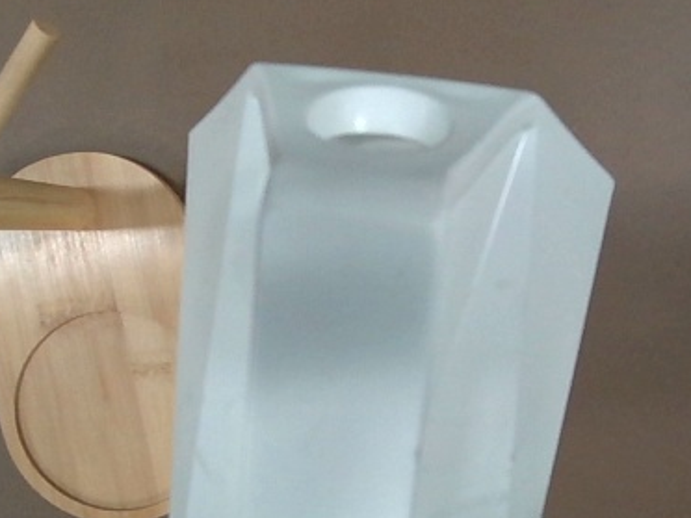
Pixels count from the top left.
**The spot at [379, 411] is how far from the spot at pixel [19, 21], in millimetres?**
408

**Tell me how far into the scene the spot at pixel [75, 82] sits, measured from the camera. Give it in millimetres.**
434

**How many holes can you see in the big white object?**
Just one

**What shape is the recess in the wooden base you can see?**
The recess is round.

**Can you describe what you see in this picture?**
A large white faceted object with a hole near its top edge fills the middle of the view, with a rounded light wooden base and wooden rods to its left, against a plain brown surface.

